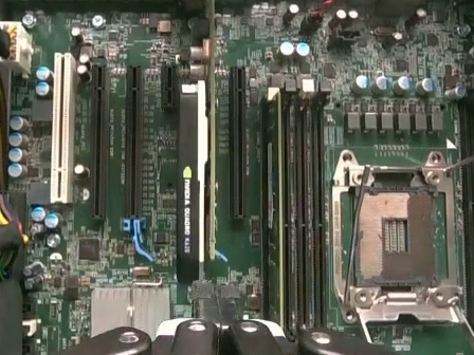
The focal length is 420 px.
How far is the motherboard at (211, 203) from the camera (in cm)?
25.2
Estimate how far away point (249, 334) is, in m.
0.109
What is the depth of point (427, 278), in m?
0.247
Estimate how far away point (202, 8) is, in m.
0.254
